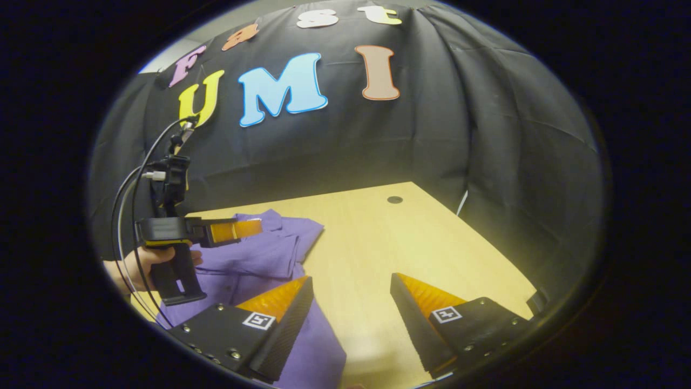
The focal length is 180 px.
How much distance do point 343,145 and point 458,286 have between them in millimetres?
607

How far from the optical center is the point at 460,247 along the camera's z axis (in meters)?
0.32

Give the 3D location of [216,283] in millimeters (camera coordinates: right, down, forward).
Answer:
(-283, 209, 255)

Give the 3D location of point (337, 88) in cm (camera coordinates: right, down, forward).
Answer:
(-3.2, -45.2, 51.3)

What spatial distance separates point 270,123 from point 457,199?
2.868 feet

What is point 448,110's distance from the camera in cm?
52.6

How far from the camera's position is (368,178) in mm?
702

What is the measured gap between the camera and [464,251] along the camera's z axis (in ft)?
1.01

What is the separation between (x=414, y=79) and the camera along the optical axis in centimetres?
50.1

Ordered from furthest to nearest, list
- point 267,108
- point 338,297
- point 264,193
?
point 264,193
point 267,108
point 338,297

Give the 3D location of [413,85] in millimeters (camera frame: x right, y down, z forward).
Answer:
(269, -517, 517)

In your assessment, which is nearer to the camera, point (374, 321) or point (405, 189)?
point (374, 321)

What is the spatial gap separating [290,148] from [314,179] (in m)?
0.17

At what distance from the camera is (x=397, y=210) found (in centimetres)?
51.2

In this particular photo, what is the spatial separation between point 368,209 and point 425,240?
0.710 ft

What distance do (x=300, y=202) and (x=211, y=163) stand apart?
46.9cm

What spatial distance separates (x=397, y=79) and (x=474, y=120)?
36.3 centimetres

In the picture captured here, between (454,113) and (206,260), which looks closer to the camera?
(206,260)

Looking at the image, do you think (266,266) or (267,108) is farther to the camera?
(267,108)

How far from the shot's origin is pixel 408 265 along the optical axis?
311 millimetres

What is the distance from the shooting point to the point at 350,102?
1.790ft

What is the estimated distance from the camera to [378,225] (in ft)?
1.49

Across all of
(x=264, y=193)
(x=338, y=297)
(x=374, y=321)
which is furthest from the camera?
(x=264, y=193)
